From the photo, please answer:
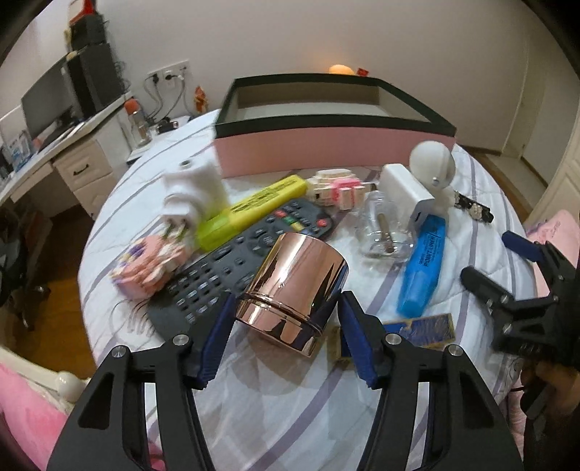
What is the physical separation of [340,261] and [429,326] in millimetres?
76

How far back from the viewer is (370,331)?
7.9 cm

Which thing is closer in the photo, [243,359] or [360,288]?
[243,359]

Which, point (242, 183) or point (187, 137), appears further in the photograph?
point (187, 137)

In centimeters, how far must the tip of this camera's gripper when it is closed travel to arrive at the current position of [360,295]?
5.1

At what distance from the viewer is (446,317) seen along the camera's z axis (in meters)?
0.11

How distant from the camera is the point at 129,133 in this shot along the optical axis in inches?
33.05

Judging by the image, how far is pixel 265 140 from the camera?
19.6cm

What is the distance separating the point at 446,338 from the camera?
104mm

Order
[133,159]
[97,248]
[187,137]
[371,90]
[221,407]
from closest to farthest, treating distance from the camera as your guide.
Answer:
[221,407], [97,248], [187,137], [371,90], [133,159]

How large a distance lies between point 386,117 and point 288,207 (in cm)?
14.2

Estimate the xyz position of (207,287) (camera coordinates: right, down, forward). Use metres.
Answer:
(-0.049, 0.031, 0.133)

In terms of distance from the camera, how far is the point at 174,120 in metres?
1.05

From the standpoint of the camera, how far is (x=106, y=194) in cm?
78.7

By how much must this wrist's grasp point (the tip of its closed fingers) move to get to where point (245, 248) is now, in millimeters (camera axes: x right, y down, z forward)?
(-27, -28, 22)

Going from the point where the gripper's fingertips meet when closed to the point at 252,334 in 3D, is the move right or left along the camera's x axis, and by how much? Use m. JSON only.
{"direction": "left", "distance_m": 0.019}

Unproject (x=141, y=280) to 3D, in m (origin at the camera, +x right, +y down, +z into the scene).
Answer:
(-0.093, 0.028, 0.123)

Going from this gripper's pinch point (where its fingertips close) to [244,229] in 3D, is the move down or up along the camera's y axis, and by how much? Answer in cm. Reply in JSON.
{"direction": "up", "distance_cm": 4.2}

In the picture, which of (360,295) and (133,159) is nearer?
(360,295)

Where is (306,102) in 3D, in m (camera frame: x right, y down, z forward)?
(0.040, -0.248, 0.354)

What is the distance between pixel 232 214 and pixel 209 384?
12.3 centimetres

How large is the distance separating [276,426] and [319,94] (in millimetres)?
459

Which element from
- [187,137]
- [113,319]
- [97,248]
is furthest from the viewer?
[187,137]

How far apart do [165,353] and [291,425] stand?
0.08 meters

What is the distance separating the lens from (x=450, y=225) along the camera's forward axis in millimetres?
171

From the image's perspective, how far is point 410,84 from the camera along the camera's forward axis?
1.14 m

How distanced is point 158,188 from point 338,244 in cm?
19.8
